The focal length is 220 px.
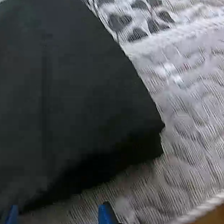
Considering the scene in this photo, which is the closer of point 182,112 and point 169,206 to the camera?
point 169,206

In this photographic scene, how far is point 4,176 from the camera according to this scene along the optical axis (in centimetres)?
13.4

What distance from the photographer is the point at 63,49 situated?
0.170 metres

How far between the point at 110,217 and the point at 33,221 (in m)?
0.071

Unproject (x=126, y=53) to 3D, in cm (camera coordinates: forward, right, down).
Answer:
(19.8, 1.5, -5.4)

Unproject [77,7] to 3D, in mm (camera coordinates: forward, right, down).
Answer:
(200, -29, -105)

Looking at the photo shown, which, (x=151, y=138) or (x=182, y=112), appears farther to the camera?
(x=182, y=112)

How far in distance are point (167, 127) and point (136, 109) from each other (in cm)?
3.7

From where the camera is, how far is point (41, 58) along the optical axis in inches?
6.58

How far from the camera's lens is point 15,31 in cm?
18.4

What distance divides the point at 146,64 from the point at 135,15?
6.3 cm

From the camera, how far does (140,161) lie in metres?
0.147

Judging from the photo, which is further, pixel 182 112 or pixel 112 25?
pixel 112 25

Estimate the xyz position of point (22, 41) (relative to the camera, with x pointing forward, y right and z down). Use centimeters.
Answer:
(17.7, -7.6, -6.5)

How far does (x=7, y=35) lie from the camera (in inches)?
7.19

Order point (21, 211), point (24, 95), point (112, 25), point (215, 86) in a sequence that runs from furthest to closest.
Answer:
point (112, 25)
point (215, 86)
point (24, 95)
point (21, 211)

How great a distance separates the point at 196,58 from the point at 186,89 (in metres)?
0.039

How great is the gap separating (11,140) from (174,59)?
156 millimetres

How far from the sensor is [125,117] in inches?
5.67

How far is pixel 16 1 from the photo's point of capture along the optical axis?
0.205m

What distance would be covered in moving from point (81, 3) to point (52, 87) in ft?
0.354

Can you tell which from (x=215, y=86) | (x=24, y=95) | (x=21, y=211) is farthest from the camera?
(x=215, y=86)

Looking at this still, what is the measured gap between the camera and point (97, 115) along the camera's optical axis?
0.473 ft
